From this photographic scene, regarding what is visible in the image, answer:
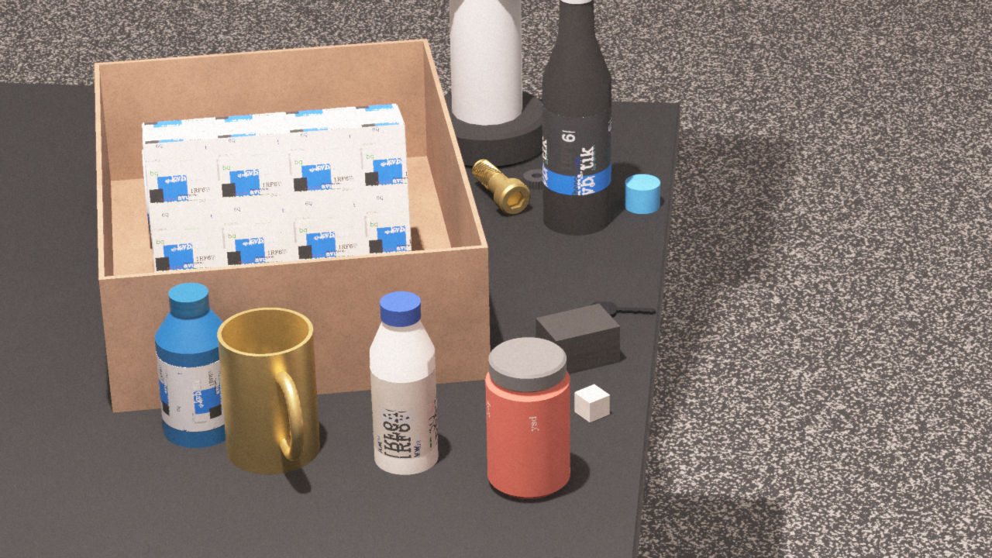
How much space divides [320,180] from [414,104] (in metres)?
0.280

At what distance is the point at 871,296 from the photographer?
358.1 cm

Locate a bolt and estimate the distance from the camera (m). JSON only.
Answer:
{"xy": [502, 187], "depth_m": 2.313}

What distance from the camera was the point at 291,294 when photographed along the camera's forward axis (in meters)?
2.021

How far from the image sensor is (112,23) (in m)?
4.431

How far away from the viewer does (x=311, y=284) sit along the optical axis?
2019mm

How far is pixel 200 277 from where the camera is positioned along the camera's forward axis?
2002 millimetres

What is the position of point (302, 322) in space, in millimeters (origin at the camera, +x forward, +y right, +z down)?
(1968, -146, 32)

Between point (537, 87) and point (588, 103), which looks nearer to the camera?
point (588, 103)

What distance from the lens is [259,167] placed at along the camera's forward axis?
212.6cm

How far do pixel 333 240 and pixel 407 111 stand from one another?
0.278 metres

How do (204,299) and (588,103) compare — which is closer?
(204,299)

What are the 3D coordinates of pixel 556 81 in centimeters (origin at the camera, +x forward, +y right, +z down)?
(222.8, 5.2, -16.8)

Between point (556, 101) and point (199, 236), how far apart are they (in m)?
0.332

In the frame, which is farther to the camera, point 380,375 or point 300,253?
point 300,253

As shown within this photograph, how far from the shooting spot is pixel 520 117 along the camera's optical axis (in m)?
2.419

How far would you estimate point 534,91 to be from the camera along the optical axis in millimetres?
4171

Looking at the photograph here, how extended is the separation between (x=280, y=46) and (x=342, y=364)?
7.669 feet

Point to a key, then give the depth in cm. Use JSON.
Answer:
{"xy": [615, 309], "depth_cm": 217.0}
